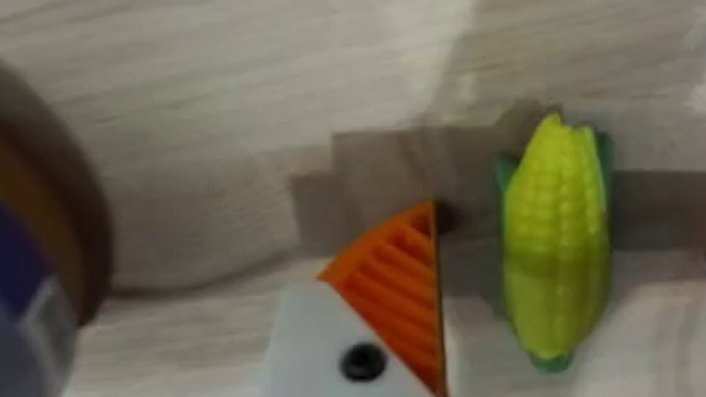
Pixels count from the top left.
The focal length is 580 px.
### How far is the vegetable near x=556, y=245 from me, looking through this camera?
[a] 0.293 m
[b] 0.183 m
[b] 0.183 m

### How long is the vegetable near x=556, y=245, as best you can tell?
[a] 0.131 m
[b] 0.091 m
[b] 0.091 m

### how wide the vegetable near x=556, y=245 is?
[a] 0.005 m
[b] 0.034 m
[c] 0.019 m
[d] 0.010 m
[b] 0.034 m

